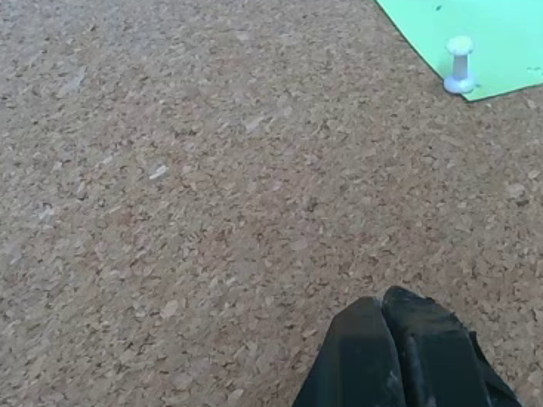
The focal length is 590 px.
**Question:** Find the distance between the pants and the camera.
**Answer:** Not in frame.

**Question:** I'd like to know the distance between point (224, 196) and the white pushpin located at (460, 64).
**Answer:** About 64 millimeters.

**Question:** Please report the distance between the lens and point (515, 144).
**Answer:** About 131 millimeters.

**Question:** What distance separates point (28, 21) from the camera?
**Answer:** About 180 millimeters.

